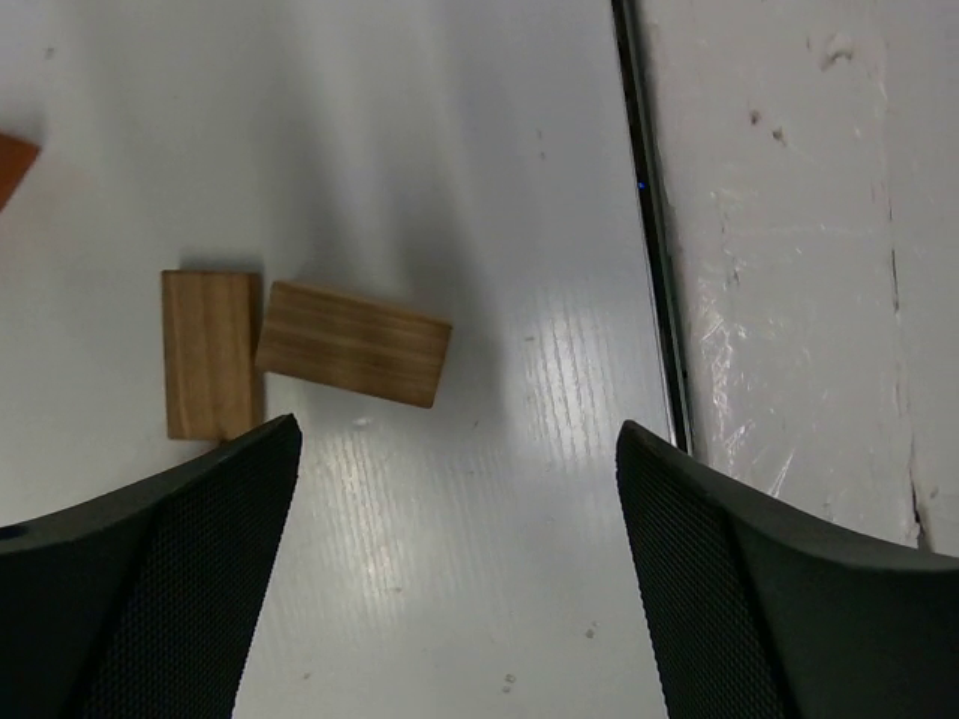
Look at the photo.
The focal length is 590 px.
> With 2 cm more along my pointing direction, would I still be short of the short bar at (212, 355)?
Yep.
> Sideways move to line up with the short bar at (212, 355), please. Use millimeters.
86 mm to the left.
